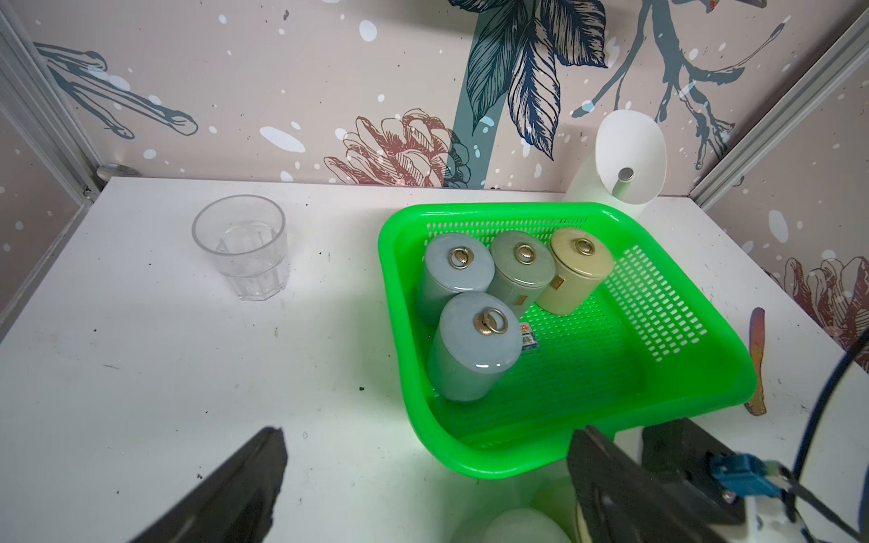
Toward the bright green basket @ (x=641, y=360), the blue-grey tea canister @ (x=523, y=259) must move in the image in this vertical direction: down.
In the frame, the bright green basket @ (x=641, y=360) relative to the grey-blue tea canister @ (x=475, y=351) is on the right.
Given the location of the blue-grey tea canister @ (x=523, y=259), the move that brings the grey-blue tea canister @ (x=475, y=351) there in camera terms is 6.8 centimetres right, 7.4 centimetres up and 9.1 centimetres forward.
the bright green basket @ (x=641, y=360) is the destination; in depth from the camera, the grey-blue tea canister @ (x=475, y=351) goes farther
the barcode sticker is the destination; in depth from the camera, the grey-blue tea canister @ (x=475, y=351) goes farther
